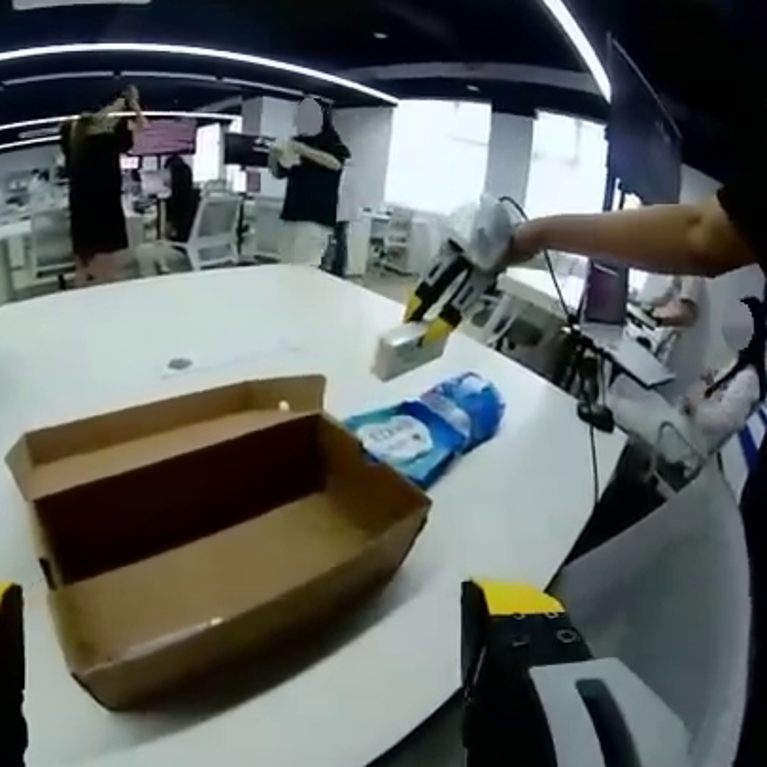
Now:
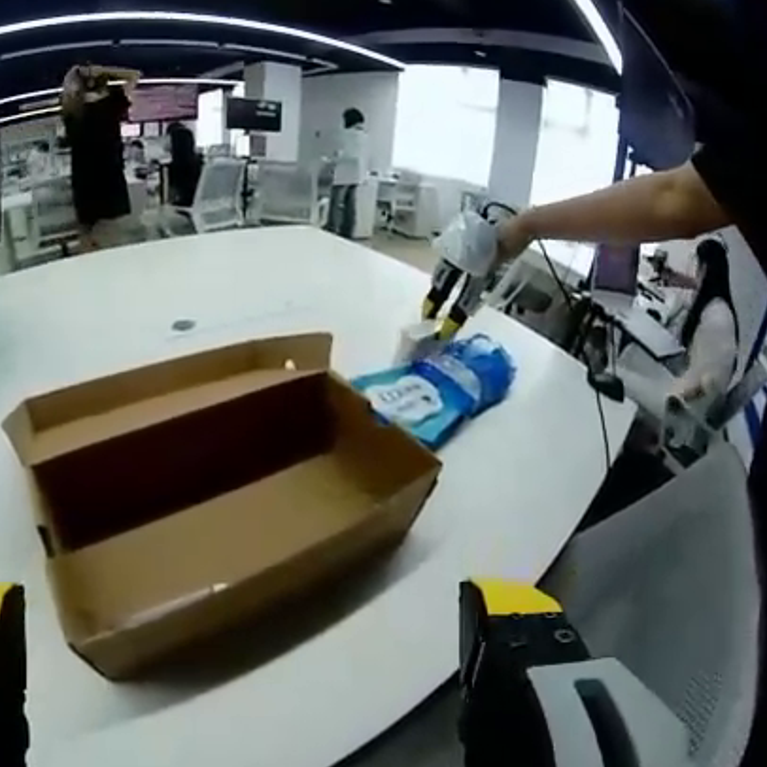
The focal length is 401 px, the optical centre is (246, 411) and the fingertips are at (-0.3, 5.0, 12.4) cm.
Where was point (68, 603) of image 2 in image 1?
[70, 634]
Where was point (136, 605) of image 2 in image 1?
[135, 638]
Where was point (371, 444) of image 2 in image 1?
[363, 483]
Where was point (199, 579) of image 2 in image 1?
[197, 612]
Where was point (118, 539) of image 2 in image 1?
[117, 573]
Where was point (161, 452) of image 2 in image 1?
[159, 490]
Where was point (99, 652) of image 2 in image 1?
[98, 682]
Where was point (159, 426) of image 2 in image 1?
[158, 464]
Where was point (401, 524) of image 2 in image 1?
[393, 559]
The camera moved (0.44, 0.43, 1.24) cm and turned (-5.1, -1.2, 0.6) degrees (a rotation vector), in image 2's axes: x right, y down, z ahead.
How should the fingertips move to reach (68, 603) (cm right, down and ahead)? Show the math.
Match in image 1: (70, 634)
Lens distortion: too large to triangulate
Estimated depth ≈ 21.3 cm
Right of the camera ≈ -11.1 cm
Down from the camera ≈ 12.1 cm
From the fingertips = (right, down, depth) - fingertips = (-11.1, 12.1, 21.3) - (-0.3, 5.0, 12.4) = (-10.8, 7.1, 8.9) cm
If I closed now, would that point be between the fingertips? no
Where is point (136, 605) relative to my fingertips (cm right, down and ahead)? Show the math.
Match in image 1: (135, 638)
Lens distortion: too large to triangulate
Estimated depth ≈ 28.0 cm
Right of the camera ≈ -8.6 cm
Down from the camera ≈ 15.2 cm
From the fingertips = (right, down, depth) - fingertips = (-8.6, 15.2, 28.0) - (-0.3, 5.0, 12.4) = (-8.3, 10.2, 15.6) cm
If I closed now, would that point be between the fingertips? no
